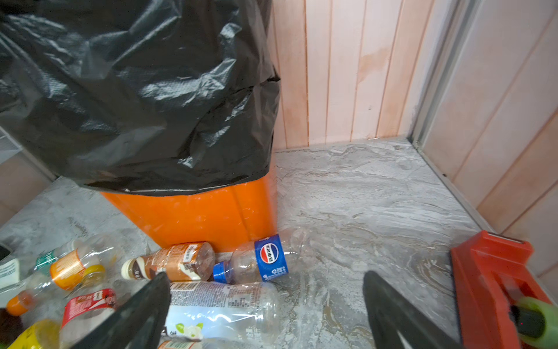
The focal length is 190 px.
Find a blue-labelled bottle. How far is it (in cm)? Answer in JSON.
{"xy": [265, 256], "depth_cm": 28.4}
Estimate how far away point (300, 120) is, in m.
0.54
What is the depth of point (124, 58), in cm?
13.6
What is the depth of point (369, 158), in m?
0.47
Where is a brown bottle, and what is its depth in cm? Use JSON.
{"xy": [172, 261], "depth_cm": 30.0}
